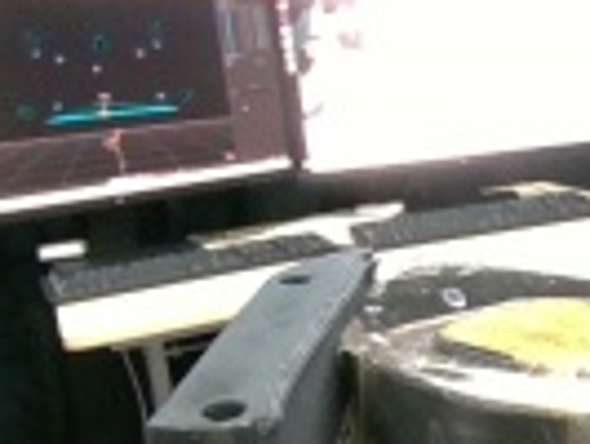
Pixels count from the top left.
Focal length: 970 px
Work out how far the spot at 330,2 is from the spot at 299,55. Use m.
0.12 metres
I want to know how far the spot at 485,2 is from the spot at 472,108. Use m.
0.22 metres
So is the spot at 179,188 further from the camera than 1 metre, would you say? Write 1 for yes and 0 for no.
1
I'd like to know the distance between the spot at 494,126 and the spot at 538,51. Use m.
0.18 metres
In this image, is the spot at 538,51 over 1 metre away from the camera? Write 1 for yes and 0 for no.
1
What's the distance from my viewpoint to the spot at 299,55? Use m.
1.99 metres
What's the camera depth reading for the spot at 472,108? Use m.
2.01 metres
